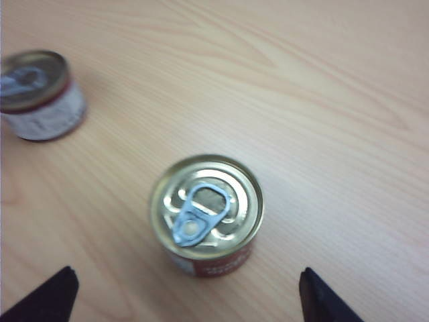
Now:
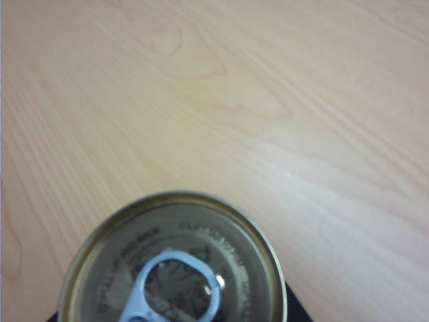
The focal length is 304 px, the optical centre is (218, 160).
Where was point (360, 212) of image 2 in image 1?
[174, 41]
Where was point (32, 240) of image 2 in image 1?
out of view
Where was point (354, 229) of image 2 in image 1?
[169, 49]
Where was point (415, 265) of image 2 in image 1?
[204, 59]
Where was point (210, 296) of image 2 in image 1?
moved
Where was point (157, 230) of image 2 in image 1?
moved
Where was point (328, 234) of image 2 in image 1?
[151, 54]
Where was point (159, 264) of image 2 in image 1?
moved
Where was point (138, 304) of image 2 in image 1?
moved
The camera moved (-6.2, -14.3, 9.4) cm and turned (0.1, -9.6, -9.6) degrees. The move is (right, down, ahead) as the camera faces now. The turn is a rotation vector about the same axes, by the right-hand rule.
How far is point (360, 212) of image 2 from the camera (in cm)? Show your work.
In image 1: (174, 41)
Lens distortion: small
Without the rotation = (174, 41) rotated by (-0.1, 9.6, 9.6) degrees = (245, 41)
Shift in y = 41 - 212 = -171 px
Pixels from centre = 41 - 160 = -119 px
Depth = (focal length × move down - pixels from centre × move ahead) / shift = (304 × (-14.3) - (-119) × 9.4) / (-171) = (-4347.2 - (-1118.6)) / (-171) = -3228.6 / (-171) = 18.9 cm
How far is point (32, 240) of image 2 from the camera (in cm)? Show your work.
In image 1: out of view, so can't triangulate
Estimated depth ≈ 19.2 cm
